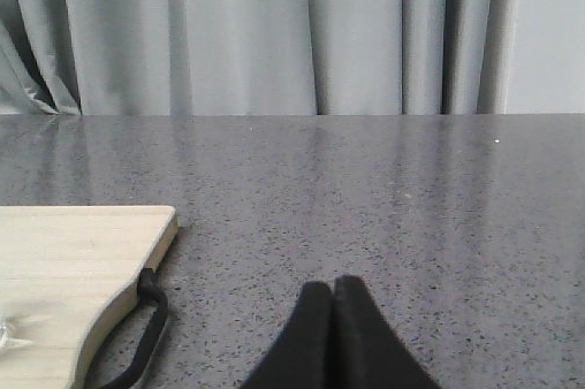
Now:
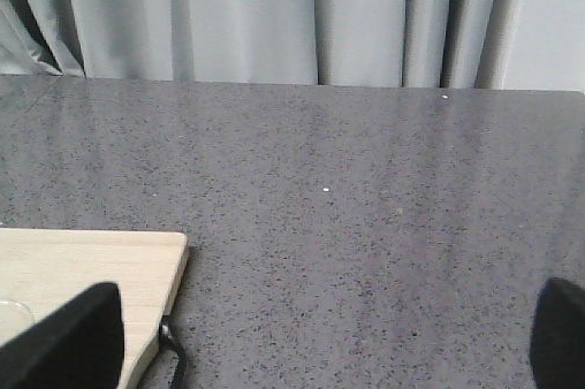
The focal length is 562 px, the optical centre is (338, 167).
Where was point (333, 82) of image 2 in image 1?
[333, 113]
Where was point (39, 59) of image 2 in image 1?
[35, 97]
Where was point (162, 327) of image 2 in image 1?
[143, 278]
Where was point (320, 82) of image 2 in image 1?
[320, 113]
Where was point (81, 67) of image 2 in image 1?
[77, 104]
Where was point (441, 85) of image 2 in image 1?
[442, 113]
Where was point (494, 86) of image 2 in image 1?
[496, 111]
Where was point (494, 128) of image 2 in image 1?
[501, 139]
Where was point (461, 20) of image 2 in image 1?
[457, 44]
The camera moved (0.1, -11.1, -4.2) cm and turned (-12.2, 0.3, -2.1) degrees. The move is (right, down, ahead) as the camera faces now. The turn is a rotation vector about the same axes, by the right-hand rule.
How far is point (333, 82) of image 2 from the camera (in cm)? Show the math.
Same point in image 1: (333, 113)
Lens distortion: small
Corrected for the turn = (333, 113) rotated by (12.2, -0.3, 2.1) degrees = (334, -12)
Parallax in y = -12 - 82 = -94 px
Pixels from centre = -12 - 167 = -179 px
Depth = (focal length * move down - pixels from centre * move ahead) / parallax = (562 * (-11.1) - (-179) * (-4.2)) / (-94) = (-6238.2 - 751.8) / (-94) = -6990 / (-94) = 74.4 cm
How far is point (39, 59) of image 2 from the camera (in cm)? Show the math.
Same point in image 1: (35, 97)
Lens distortion: small
Corrected for the turn = (35, 97) rotated by (12.2, -0.3, 2.1) degrees = (20, -42)
Parallax in y = -42 - 59 = -101 px
Pixels from centre = -42 - 167 = -209 px
Depth = (focal length * move down - pixels from centre * move ahead) / parallax = (562 * (-11.1) - (-209) * (-4.2)) / (-101) = (-6238.2 - 877.8) / (-101) = -7116 / (-101) = 70.5 cm
